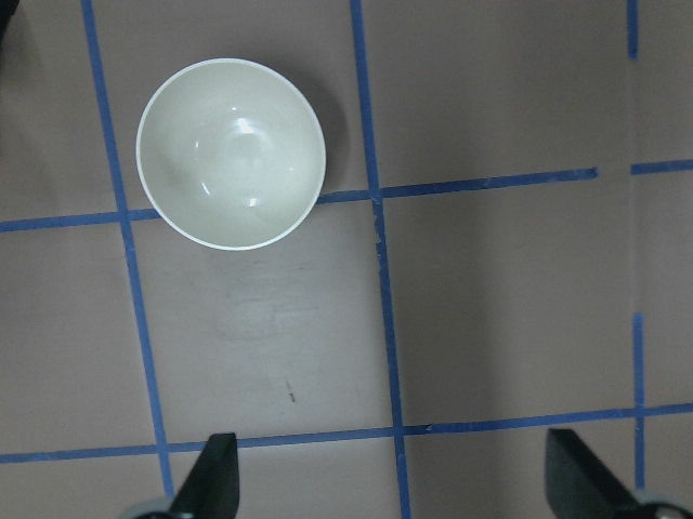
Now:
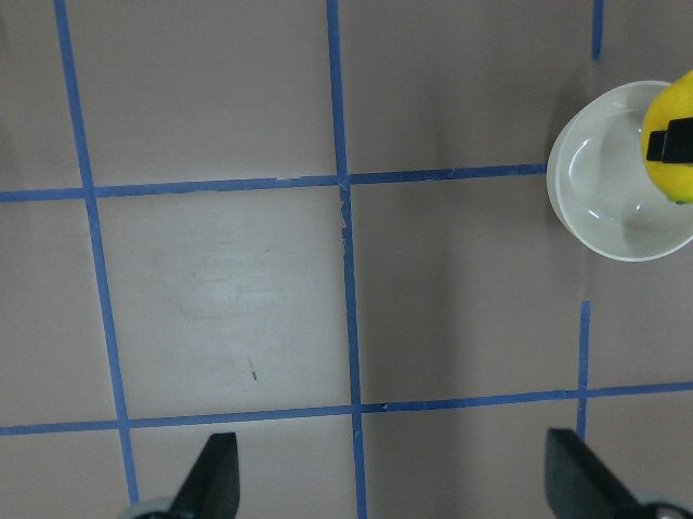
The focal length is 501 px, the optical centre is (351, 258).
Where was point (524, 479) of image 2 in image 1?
out of view
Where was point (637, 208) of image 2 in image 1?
out of view
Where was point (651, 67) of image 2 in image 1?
out of view
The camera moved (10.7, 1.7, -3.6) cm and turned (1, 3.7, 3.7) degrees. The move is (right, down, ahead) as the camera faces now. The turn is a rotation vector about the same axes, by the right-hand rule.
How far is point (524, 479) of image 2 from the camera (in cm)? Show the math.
Match in image 1: out of view, so can't triangulate
Estimated depth ≈ 54.8 cm
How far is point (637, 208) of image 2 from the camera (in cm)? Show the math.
Match in image 1: out of view, so can't triangulate
Estimated depth ≈ 49.1 cm
